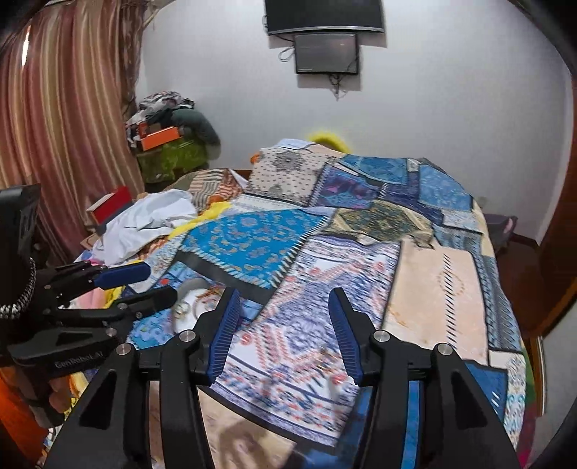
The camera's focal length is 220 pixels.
the bedspread at pixel (360,224) camera depth - 46 centimetres
the dish at pixel (196,307) z-depth - 28 centimetres
the red box at pixel (109,207) observed depth - 95 centimetres
pixel (190,145) z-depth - 154 centimetres
lens-to-pixel (110,182) distance - 139 centimetres
the orange box at pixel (162,139) camera range - 130 centimetres
